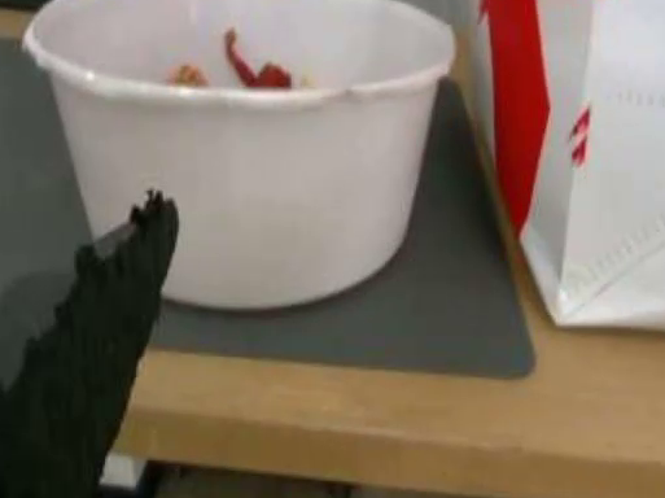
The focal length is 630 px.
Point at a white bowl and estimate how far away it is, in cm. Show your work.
Position in the image: (292, 180)
Endpoints: (67, 138), (423, 146)
Apparent size = √((423 − 67)² + (146 − 138)²) = 356 px
Actual size ≈ 17.7 cm
Distance = focal length × actual size / apparent size = 630 × 17.7 / 356 = 31.3 cm
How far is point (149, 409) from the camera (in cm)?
27.8
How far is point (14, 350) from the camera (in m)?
0.08
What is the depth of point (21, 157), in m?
0.43
